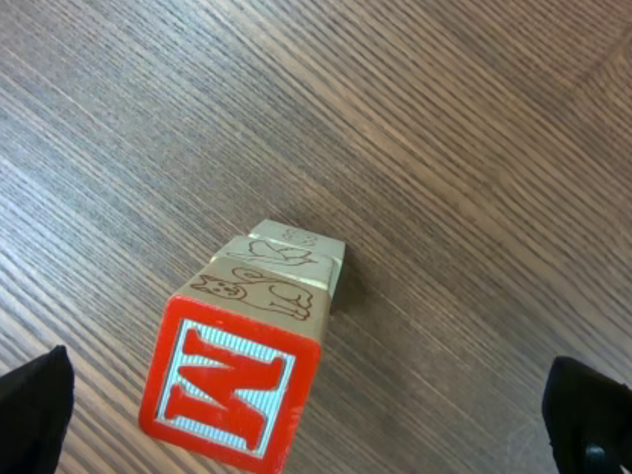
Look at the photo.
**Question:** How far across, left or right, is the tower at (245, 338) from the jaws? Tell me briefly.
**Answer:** 1.1 cm left, approximately.

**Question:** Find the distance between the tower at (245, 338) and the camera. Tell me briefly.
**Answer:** Maybe 8.9 cm.

